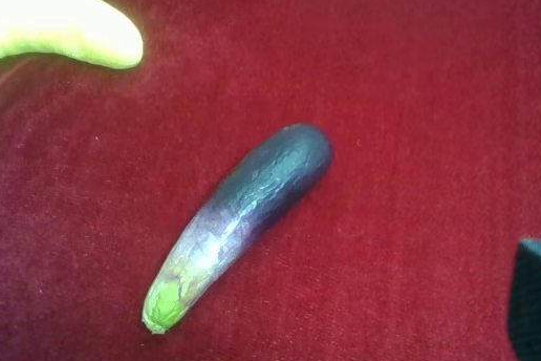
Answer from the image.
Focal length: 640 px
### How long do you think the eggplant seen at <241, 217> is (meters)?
0.146 meters

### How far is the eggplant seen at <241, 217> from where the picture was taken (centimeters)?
36.3 centimeters

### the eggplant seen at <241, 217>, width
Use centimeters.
3.5 centimeters

